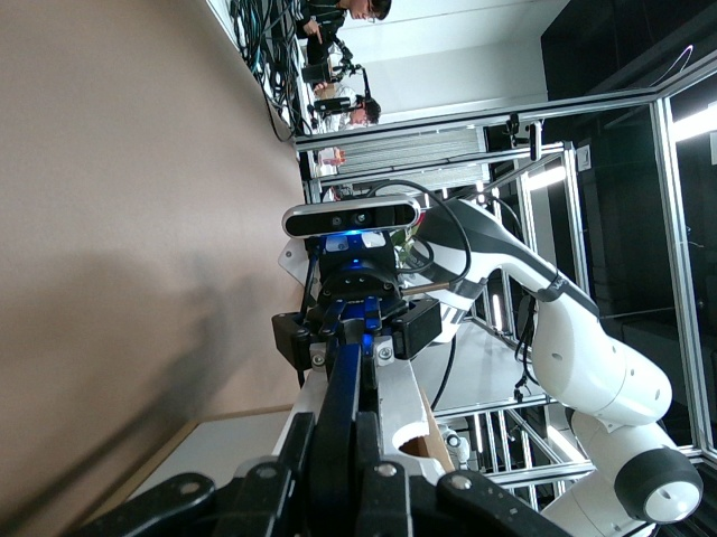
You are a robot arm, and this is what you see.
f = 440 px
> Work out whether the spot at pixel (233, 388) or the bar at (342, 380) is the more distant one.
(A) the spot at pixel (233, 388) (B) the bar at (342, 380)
A
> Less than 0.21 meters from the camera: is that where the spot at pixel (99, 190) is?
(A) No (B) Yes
A
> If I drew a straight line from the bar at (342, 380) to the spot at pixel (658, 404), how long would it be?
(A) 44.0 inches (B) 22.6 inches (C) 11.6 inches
B
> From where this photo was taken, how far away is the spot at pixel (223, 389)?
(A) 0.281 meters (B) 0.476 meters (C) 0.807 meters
B
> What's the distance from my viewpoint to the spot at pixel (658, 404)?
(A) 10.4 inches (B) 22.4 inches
B
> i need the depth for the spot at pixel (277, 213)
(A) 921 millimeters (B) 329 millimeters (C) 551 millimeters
A
